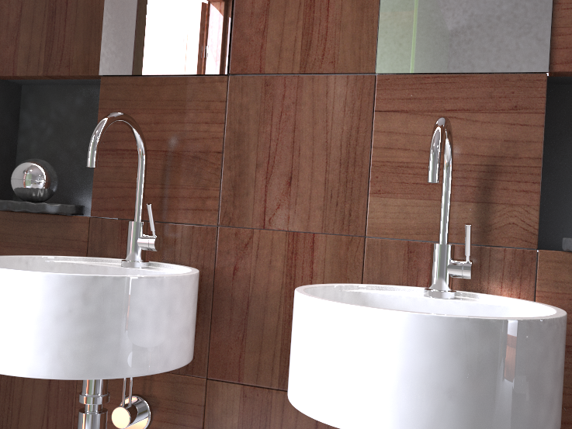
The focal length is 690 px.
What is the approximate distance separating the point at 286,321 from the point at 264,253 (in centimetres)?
14

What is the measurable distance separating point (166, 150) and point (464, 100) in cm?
63

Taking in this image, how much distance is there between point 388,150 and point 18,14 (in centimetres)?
96

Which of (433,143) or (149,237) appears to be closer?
(433,143)

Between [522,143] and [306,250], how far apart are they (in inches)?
18.0

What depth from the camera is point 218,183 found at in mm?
1442

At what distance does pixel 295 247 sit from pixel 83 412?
51 cm

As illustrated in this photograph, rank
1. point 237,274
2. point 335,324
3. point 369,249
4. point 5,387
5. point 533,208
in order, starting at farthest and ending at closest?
point 5,387, point 237,274, point 369,249, point 533,208, point 335,324

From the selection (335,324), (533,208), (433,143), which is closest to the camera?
(335,324)

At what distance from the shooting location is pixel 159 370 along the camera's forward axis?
1177mm

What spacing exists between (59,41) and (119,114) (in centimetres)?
38

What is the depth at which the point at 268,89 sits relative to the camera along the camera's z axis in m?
1.41

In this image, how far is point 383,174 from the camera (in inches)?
52.0

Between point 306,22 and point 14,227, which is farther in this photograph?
point 14,227

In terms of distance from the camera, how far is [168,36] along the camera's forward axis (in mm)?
1489

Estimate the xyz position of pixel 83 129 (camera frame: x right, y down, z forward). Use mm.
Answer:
(-498, -208, 1701)

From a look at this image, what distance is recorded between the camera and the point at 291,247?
1381 millimetres

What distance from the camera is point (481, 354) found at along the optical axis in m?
0.88

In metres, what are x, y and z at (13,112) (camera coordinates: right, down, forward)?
(-0.69, -0.26, 1.75)

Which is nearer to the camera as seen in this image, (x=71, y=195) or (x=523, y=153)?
(x=523, y=153)

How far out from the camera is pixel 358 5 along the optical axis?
4.43ft

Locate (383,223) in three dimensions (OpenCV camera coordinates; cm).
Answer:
(19, 2, 132)

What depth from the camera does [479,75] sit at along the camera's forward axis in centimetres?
127
